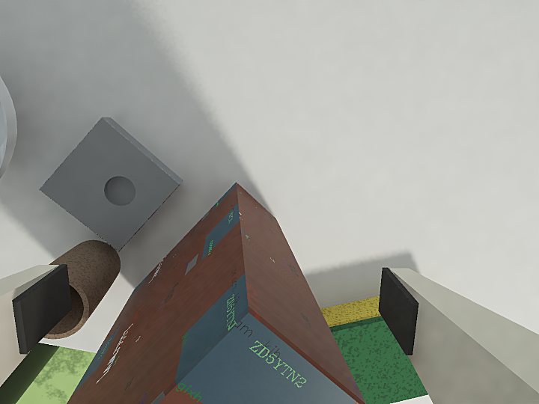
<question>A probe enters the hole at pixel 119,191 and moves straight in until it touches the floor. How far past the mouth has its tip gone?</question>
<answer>0.6 centimeters</answer>
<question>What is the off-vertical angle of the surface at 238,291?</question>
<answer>0°</answer>
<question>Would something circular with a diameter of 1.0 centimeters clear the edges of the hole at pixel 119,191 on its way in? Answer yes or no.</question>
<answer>yes</answer>
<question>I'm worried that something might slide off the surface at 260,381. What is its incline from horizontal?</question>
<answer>0°</answer>
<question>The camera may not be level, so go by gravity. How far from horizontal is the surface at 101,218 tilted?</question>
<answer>0°</answer>
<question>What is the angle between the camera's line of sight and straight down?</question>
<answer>13°</answer>
